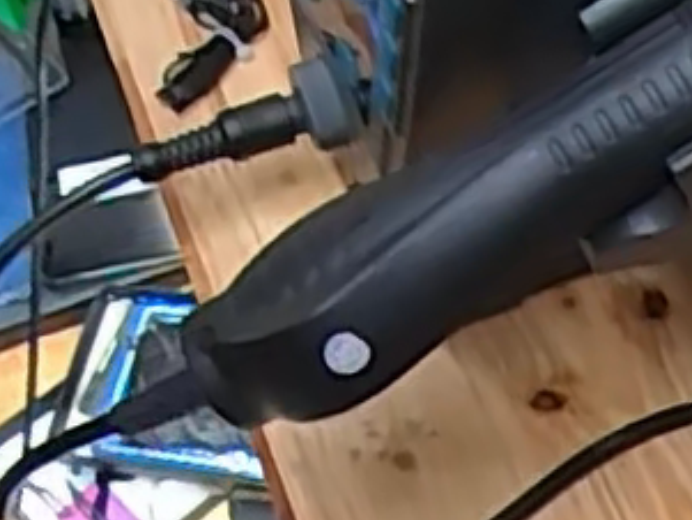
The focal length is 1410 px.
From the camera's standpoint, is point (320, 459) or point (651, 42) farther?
point (320, 459)

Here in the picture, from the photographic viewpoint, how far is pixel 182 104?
478 mm

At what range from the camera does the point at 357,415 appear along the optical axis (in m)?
0.411

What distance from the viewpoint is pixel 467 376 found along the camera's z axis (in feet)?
1.381

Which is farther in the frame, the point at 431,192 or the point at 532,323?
the point at 532,323

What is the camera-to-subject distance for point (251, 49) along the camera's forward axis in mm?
485

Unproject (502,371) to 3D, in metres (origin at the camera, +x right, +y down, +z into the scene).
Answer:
(0.048, 0.034, 0.429)

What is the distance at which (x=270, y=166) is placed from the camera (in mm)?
459

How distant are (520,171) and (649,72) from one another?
35mm

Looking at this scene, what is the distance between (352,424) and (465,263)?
11.2cm

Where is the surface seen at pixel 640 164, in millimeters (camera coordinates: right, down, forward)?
(64, -21, 304)

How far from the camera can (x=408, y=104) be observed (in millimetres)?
335

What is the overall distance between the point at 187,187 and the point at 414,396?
0.347ft

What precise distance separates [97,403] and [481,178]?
469mm

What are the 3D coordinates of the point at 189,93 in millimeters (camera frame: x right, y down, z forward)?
(-52, -56, 479)

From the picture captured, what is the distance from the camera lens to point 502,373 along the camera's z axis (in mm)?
429

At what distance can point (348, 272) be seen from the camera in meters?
0.307

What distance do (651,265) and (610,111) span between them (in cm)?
13.6

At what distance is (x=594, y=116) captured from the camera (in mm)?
301
